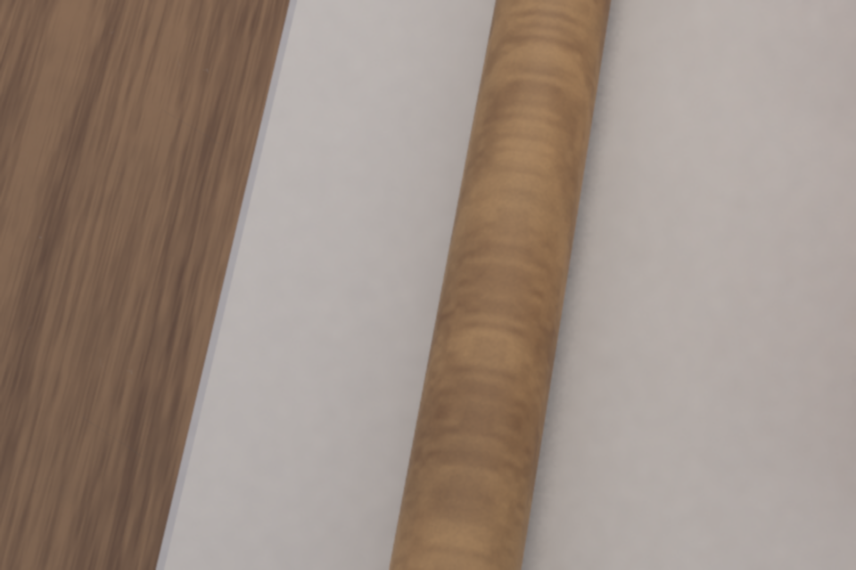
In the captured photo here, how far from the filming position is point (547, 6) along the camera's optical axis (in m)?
0.459

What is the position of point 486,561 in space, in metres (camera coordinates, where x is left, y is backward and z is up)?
(-0.011, -0.404, -0.052)

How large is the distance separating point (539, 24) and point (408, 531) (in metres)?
0.116

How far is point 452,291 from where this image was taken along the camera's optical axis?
1.421 feet

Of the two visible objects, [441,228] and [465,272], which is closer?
[465,272]

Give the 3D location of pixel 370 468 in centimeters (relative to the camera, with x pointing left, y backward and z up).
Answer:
(1.2, -43.8, -3.7)

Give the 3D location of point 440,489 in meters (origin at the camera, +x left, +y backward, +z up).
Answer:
(-0.002, -0.410, -0.039)

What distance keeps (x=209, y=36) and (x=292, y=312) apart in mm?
1113

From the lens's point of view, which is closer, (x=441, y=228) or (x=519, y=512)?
(x=519, y=512)

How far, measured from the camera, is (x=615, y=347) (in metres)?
0.450

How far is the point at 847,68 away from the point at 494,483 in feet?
0.452

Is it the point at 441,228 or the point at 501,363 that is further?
the point at 441,228

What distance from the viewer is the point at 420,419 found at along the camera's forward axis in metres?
0.424

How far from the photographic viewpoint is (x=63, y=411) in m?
1.410

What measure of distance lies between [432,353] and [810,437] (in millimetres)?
80

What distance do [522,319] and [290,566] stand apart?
6.7 centimetres

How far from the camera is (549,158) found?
0.443 meters

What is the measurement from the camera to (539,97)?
0.449m

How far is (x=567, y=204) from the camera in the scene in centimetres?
44.3

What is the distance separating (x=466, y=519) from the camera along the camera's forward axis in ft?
1.331

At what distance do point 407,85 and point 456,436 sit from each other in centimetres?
10.0
